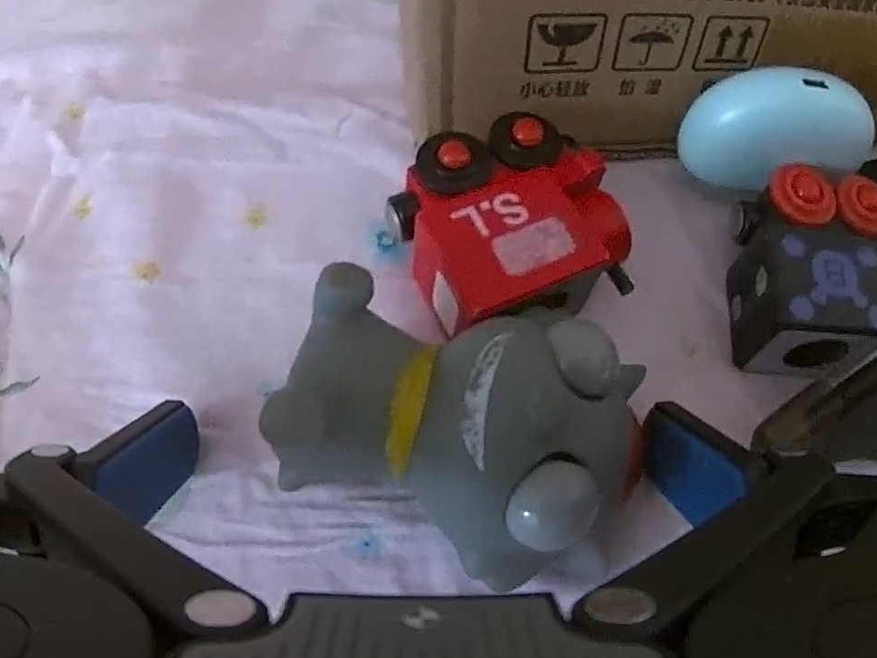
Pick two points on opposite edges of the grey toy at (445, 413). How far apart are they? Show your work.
Physical span ≈ 6.9 cm
Edges: (299, 349), (624, 492)
Apparent span = √((624 − 299)² + (492 − 349)²) = 355 px
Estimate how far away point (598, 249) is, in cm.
14.8
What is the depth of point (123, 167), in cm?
19.3
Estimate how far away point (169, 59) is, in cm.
22.2
